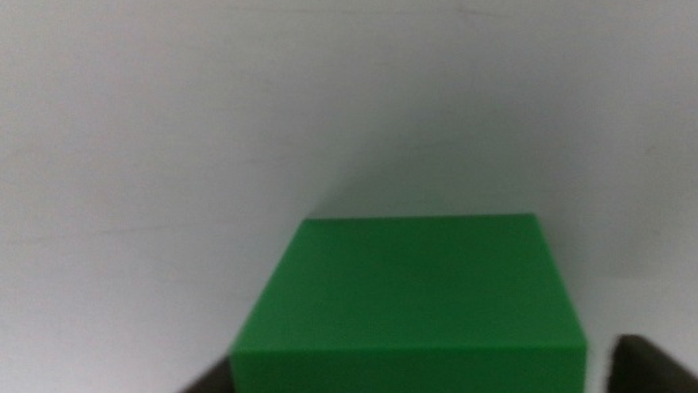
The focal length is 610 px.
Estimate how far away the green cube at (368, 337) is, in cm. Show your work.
Physical size ≈ 4.9 cm
Opposite edges: (239, 337), (583, 337)
Apparent size = 583 - 239 = 344 px
Distance = focal length × physical size / apparent size = 610 × 4.9 / 344 = 8.7 cm
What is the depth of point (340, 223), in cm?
12.5
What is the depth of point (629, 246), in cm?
12.8
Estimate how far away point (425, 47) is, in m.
0.115
